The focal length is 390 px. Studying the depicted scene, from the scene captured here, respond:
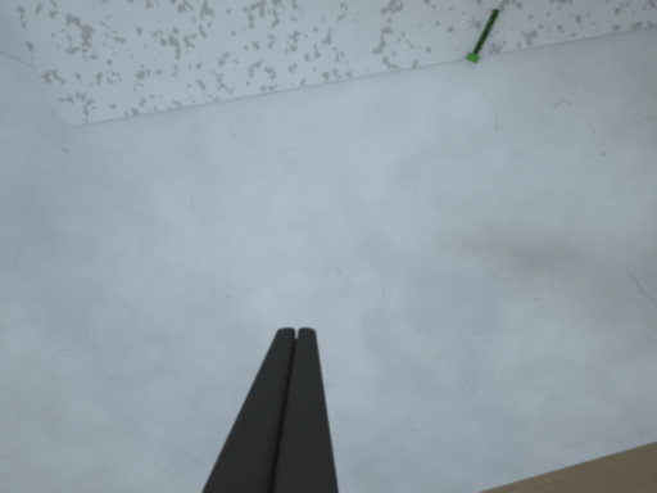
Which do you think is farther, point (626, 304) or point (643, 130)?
point (626, 304)

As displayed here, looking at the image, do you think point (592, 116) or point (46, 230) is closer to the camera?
point (592, 116)

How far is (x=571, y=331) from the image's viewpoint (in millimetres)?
238

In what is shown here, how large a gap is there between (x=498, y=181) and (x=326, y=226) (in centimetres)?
9.3

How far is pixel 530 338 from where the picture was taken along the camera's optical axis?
9.48 inches

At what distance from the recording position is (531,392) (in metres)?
0.259

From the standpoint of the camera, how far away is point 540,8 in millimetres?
167

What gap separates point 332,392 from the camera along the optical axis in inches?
10.42

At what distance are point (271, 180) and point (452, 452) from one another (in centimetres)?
23.6

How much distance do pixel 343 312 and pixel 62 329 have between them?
181 millimetres

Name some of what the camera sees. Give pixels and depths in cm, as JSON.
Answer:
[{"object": "bolt", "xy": [481, 40], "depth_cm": 17.0}]

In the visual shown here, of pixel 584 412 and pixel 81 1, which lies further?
pixel 584 412

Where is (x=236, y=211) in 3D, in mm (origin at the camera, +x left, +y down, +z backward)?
(50, -19, -212)

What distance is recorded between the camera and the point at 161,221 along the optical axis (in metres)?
0.216

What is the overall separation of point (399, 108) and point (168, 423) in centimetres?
26.4

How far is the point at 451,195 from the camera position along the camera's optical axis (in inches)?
8.06

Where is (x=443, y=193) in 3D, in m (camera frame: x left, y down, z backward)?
(-0.060, -0.028, -0.204)

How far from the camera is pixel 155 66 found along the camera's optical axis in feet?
0.596
